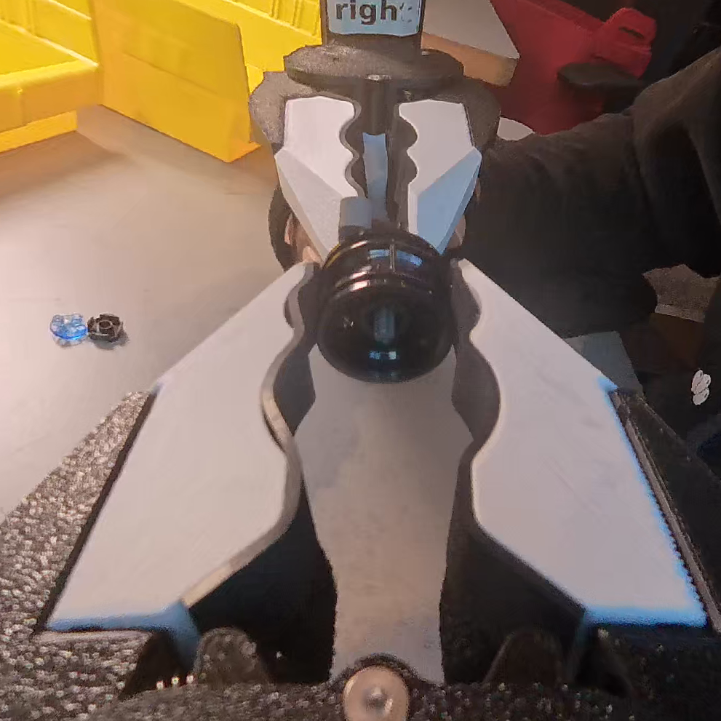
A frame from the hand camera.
Question: What's the camera depth reading for the spot at x=613, y=663 in meters? Reply in plain English.
Answer: Depth: 0.061 meters.

Question: Say which is nearer to the lens: the spot at x=321, y=50 or the spot at x=591, y=112. Reply in plain English.
Answer: Looks like the spot at x=321, y=50.

Question: Which one is farther, camera-wise: the spot at x=34, y=140 or the spot at x=579, y=475? Reply in plain English.
Answer: The spot at x=34, y=140, it's more distant.

Question: Is it the case that the spot at x=466, y=156 is closer to the camera than the spot at x=567, y=172?
Answer: Yes.

Question: If I drew a straight line from the spot at x=321, y=50 to the spot at x=613, y=663, how long would it be in meters? Reply in plain English.
Answer: They're about 0.246 meters apart.

